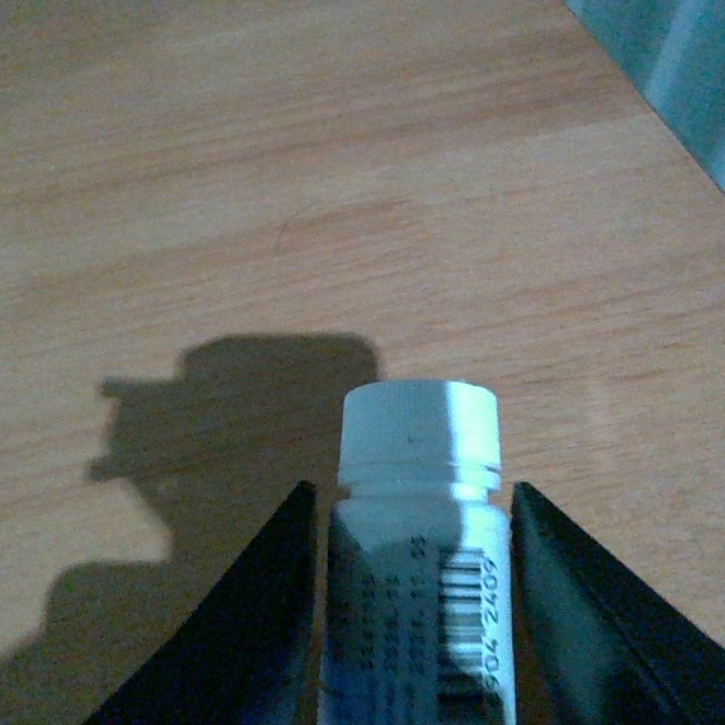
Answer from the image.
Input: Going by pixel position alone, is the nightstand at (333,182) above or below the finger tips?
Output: The nightstand at (333,182) appears above the finger tips in the image.
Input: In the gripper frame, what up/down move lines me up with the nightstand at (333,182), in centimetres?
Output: Shift 3.0cm up.
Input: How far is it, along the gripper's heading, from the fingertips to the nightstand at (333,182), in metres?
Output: Something like 0.101m.
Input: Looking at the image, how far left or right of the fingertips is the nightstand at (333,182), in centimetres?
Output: Estimate: 1.6cm left.
